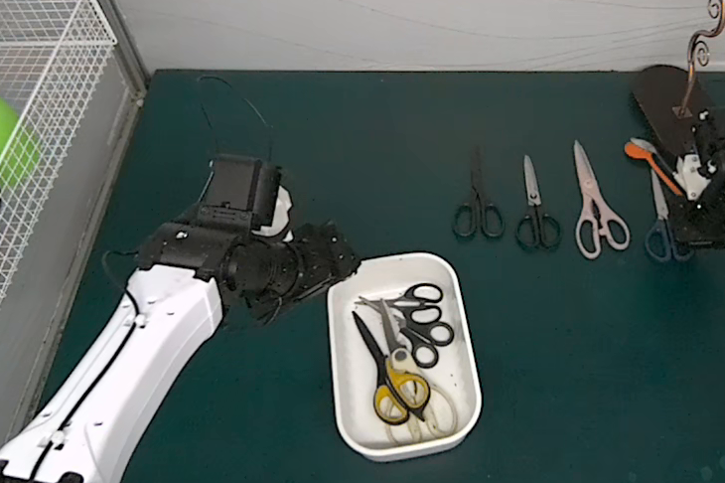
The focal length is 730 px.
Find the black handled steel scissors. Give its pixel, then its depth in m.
(539, 229), 1.033 m
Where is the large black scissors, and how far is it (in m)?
(482, 216), 1.061 m
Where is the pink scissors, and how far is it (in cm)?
(600, 226), 104.5 cm
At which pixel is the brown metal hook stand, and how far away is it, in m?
(677, 103), 1.162 m
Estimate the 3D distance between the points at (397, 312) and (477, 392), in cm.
17.4
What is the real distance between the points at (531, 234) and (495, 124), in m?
0.221
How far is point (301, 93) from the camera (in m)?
1.227
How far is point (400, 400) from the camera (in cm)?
86.3
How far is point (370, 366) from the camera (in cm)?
90.8
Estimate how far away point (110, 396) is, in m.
0.468
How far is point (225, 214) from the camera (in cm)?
64.8
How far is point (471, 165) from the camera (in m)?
1.133
